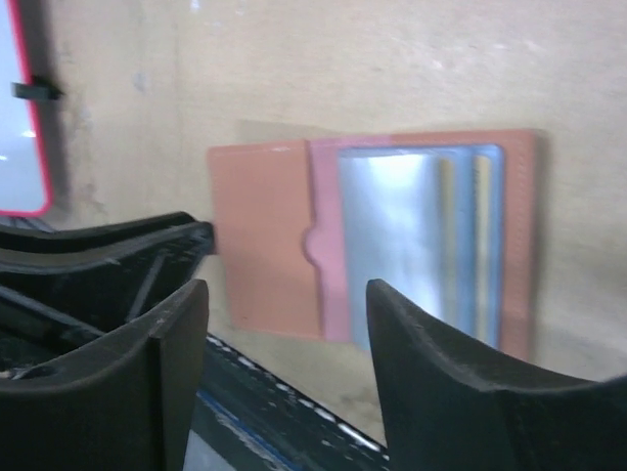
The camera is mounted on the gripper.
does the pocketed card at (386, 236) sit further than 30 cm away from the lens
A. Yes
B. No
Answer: B
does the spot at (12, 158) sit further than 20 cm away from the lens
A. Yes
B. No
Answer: A
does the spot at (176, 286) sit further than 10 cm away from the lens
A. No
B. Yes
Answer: B
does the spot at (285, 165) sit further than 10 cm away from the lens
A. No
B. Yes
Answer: B
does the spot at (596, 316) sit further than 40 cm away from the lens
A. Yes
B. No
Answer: B
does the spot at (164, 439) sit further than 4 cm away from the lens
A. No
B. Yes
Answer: B
